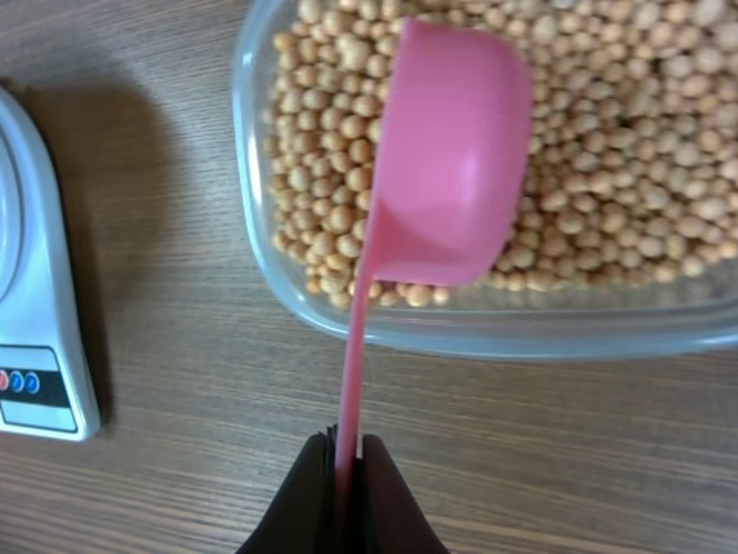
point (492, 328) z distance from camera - 14.3 cm
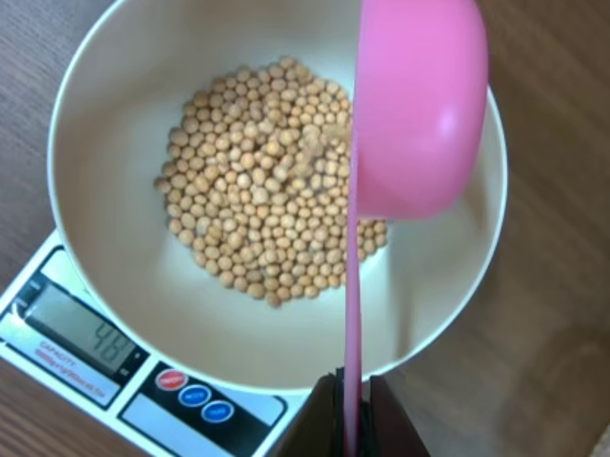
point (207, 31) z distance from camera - 20.7 cm
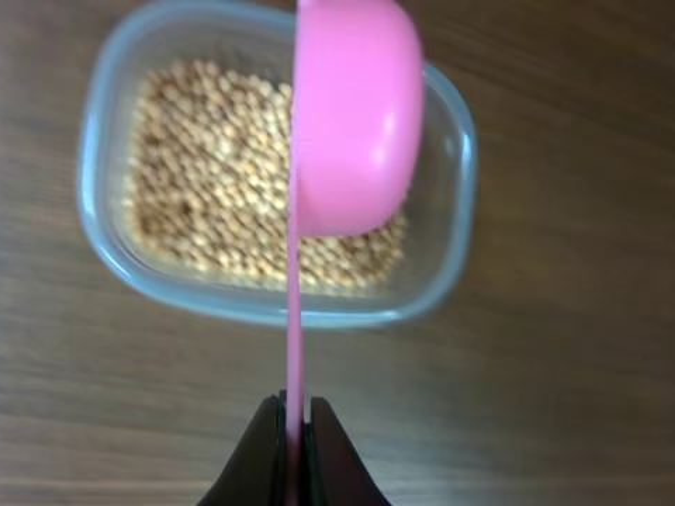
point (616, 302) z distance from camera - 35.2 cm
